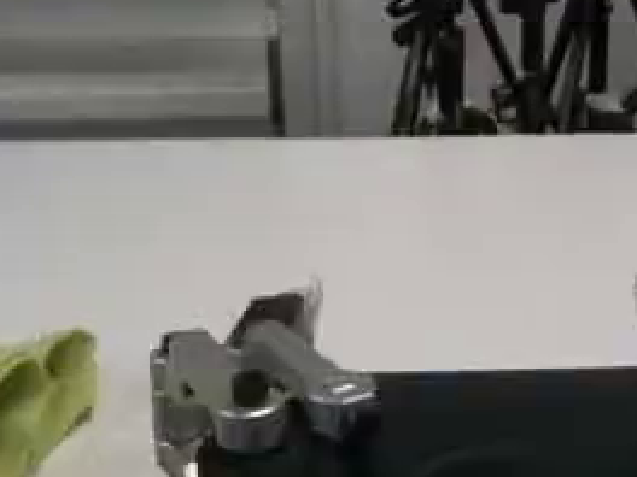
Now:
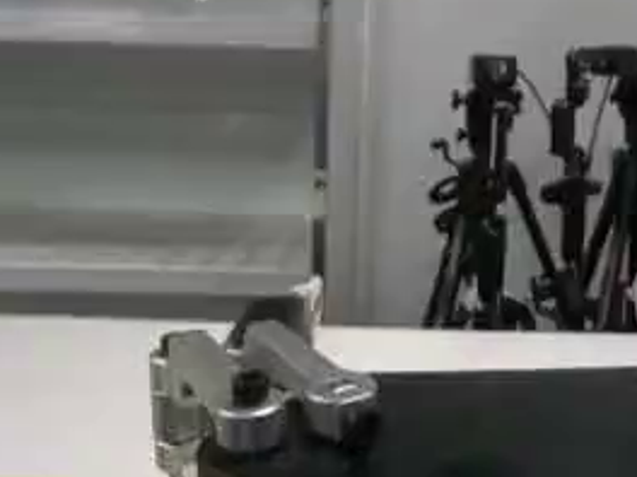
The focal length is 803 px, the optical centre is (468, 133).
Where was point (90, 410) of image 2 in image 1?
[48, 226]
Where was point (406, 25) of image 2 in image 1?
out of view
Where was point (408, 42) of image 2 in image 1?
out of view
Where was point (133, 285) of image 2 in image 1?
[93, 111]
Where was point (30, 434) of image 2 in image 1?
out of view
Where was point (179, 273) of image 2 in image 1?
[138, 97]
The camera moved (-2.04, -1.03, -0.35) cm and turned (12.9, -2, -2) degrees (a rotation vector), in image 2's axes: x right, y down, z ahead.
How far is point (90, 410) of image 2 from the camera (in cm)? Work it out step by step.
In image 1: (48, 226)
Lens distortion: small
Corrected for the turn = (48, 226) rotated by (-12.9, 2, 2) degrees = (57, 399)
Shift in x = 57 - 90 = -33 px
Pixels from centre = 57 - 468 = -411 px
Depth = (focal length × move right - pixels from centre × move ahead) / shift = (803 × (-2.04) - (-411) × (-0.35)) / (-33) = (-1638.12 - 143.85) / (-33) = -1781.97 / (-33) = 54.0 cm
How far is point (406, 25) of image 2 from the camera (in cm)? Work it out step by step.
In image 1: out of view, so can't triangulate
Estimated depth ≈ 174.7 cm
